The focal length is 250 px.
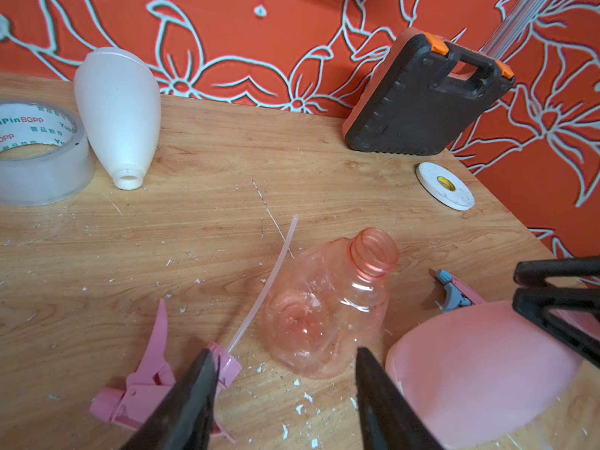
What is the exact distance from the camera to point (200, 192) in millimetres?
293

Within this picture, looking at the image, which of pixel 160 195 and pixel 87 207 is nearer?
pixel 87 207

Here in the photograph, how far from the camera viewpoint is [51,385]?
15.6 cm

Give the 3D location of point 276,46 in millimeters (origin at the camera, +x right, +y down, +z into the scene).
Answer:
(-42, -295, 435)

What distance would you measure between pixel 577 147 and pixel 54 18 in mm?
912

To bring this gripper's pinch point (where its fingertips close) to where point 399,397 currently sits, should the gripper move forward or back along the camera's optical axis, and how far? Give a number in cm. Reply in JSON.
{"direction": "back", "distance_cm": 2.3}

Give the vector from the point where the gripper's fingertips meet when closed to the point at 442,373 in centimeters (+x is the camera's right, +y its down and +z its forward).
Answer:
(10.5, 5.1, 9.0)

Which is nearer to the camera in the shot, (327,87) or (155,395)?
(155,395)

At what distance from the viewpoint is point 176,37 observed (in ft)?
1.20

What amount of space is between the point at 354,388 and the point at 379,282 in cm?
11.9

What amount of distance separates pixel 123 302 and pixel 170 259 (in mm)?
49

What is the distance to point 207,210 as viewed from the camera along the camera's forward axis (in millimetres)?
281

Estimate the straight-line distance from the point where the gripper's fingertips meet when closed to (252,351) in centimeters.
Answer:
13.0

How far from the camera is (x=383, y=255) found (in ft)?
0.49

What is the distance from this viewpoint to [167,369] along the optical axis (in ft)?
0.57

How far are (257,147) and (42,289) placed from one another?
28.8 cm

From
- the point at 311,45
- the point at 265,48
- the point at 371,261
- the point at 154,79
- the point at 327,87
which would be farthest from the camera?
the point at 327,87

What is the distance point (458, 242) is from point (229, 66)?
0.47 m

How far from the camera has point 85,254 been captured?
20.8cm

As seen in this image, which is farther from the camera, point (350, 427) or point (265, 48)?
point (265, 48)

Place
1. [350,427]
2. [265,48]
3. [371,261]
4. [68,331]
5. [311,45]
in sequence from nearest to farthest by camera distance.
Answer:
[371,261] → [68,331] → [350,427] → [265,48] → [311,45]

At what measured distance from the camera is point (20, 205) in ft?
0.69

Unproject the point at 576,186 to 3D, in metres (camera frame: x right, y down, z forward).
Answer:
(0.568, -0.075, 0.545)

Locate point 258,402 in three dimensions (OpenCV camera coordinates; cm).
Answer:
(-3.2, 12.5, 19.2)

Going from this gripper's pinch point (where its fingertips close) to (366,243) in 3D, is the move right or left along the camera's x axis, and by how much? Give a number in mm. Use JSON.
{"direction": "right", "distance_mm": 43}

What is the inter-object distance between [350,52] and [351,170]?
24.5cm

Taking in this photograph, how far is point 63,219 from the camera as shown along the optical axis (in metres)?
0.22
